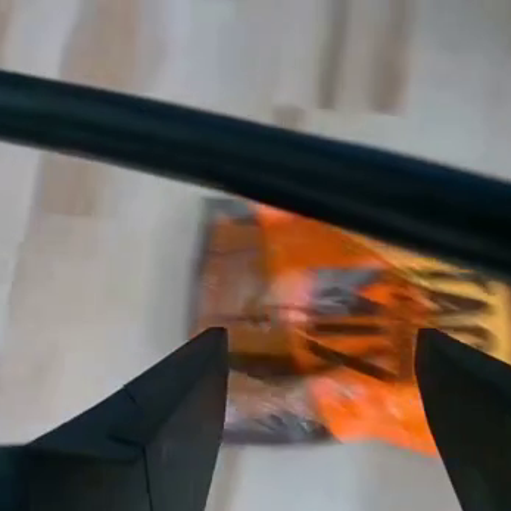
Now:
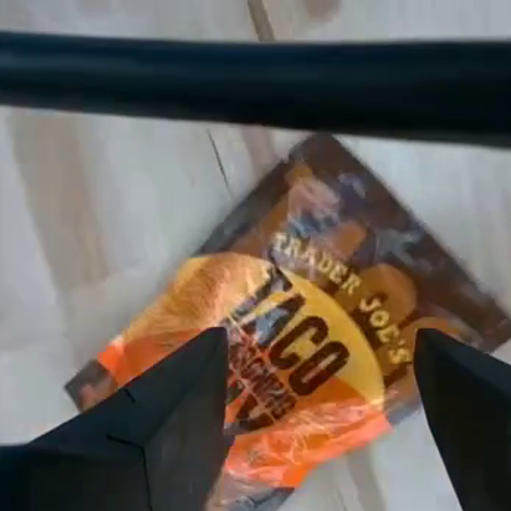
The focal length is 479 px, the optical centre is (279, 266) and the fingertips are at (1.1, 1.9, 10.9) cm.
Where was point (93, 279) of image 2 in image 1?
[72, 213]
